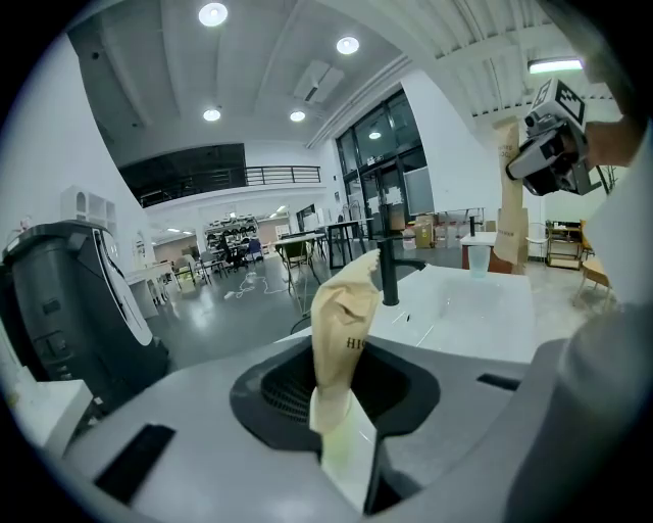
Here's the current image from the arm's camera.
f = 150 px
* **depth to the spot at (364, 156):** 503.7cm.
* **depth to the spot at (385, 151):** 427.3cm.
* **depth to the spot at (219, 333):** 118.6cm.
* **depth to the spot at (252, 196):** 526.5cm.
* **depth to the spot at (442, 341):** 24.5cm.
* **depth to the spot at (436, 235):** 297.4cm.
